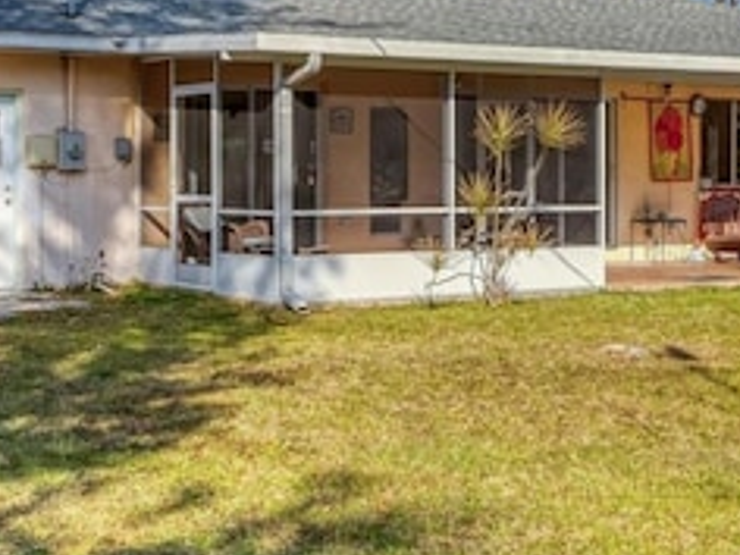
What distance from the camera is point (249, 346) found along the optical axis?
400 inches

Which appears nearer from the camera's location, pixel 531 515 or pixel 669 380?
pixel 531 515

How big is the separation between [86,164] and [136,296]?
1.51m

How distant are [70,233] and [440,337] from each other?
4.69 m

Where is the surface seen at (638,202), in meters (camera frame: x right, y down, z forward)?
(3.25, -0.92, 16.86)

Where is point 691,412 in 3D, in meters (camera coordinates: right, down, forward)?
(1.71, 0.71, 7.46)

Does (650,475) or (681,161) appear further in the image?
(681,161)

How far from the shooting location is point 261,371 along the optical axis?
899 cm

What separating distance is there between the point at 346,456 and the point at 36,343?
4.41 metres

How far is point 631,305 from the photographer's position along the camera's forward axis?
41.8 ft

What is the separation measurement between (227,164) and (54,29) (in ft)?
6.62

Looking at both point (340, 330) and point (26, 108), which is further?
point (26, 108)

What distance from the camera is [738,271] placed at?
52.5ft

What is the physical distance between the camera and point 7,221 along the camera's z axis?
13.5m

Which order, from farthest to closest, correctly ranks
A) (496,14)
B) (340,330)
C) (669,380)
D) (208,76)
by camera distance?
(496,14)
(208,76)
(340,330)
(669,380)

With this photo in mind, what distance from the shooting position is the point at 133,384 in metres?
8.54

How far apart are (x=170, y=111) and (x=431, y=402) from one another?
6.76 meters

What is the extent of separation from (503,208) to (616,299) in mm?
1407

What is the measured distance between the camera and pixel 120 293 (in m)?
13.4

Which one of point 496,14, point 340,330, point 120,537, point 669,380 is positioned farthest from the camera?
point 496,14

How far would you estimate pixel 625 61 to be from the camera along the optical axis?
1358 centimetres

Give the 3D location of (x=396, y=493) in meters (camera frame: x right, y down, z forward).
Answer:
(0.11, 0.87, 5.76)

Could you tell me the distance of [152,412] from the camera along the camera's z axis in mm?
7636
